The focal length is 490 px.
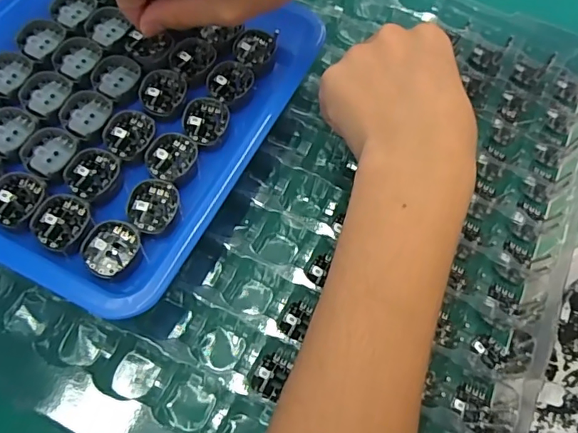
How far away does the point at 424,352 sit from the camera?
18.5 cm

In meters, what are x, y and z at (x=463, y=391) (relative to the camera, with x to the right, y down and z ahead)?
(0.091, 0.091, 0.255)

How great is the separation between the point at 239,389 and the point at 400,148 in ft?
0.462

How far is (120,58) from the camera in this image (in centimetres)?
28.7

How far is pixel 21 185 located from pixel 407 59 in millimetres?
203

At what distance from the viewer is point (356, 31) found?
0.355 meters

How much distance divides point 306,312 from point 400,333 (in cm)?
9.1

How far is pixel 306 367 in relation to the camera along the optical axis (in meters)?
0.186

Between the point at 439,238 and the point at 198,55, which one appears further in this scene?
the point at 198,55

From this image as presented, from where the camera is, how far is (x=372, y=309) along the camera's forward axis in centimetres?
18.7

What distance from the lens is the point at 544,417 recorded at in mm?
287

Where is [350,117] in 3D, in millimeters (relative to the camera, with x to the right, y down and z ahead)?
(29, -47, 236)

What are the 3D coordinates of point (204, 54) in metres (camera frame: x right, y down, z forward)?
(-0.051, -0.098, 0.298)

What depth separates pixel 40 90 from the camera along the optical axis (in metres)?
0.275

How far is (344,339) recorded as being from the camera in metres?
0.185

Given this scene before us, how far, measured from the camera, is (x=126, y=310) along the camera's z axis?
0.716 ft

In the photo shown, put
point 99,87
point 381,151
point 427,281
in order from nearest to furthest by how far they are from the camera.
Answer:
point 427,281, point 381,151, point 99,87

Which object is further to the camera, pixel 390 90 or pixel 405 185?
pixel 390 90

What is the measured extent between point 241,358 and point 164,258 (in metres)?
0.066

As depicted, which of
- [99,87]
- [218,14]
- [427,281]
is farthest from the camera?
[99,87]

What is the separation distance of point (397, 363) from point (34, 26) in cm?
27.7

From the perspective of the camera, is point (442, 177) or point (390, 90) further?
point (390, 90)

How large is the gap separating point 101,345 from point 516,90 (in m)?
0.320
